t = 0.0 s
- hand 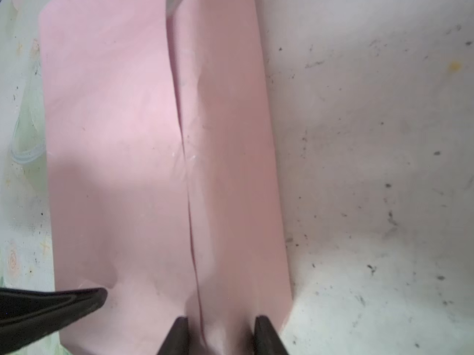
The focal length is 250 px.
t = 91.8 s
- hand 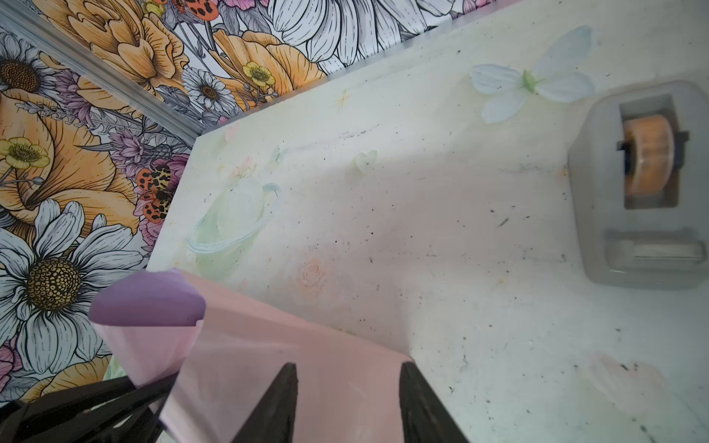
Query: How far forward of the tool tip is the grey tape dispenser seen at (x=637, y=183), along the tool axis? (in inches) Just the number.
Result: 3.5
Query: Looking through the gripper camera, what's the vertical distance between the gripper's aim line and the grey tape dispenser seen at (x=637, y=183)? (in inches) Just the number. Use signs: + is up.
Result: +1.8
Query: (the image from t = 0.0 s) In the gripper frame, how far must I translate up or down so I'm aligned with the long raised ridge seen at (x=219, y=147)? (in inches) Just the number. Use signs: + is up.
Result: +2.2
